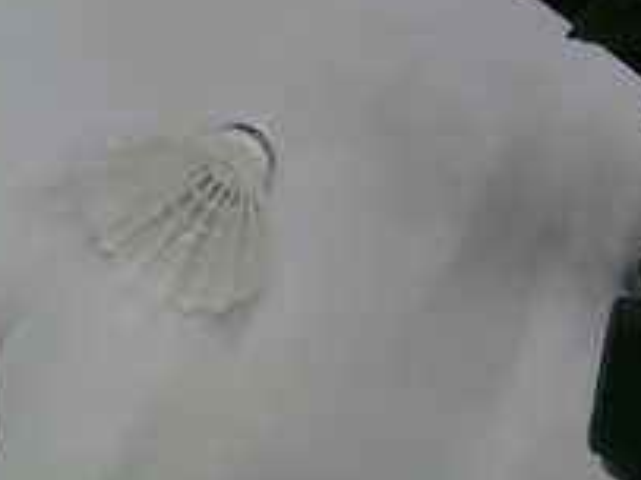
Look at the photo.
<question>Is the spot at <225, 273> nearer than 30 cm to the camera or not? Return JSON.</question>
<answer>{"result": true}</answer>
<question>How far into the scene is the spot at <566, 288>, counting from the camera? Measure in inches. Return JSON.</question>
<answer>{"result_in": 12.9}</answer>
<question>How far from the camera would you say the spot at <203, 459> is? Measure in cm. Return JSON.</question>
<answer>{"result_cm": 20.8}</answer>
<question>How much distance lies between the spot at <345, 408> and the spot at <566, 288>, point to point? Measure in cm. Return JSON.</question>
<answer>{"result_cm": 13.8}</answer>
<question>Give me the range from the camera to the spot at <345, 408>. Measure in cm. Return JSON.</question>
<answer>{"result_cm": 24.1}</answer>
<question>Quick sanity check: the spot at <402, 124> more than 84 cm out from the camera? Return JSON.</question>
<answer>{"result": false}</answer>
